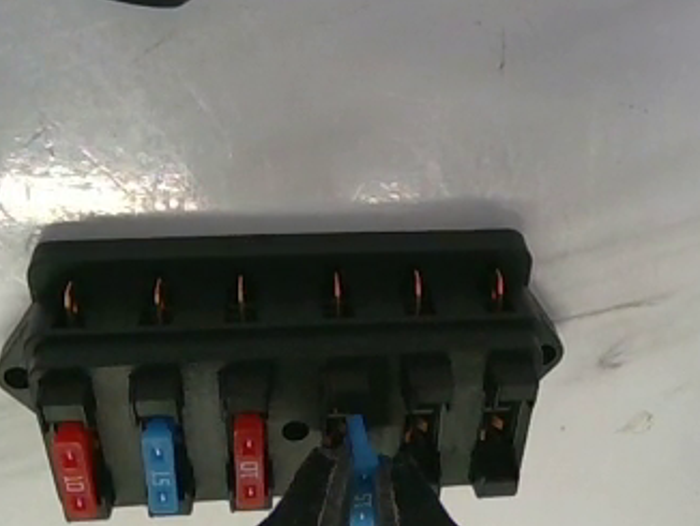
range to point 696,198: 0.170 m.
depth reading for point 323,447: 0.143 m.
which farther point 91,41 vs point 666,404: Point 666,404.
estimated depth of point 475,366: 0.155 m.
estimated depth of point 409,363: 0.152 m.
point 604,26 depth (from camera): 0.150 m.
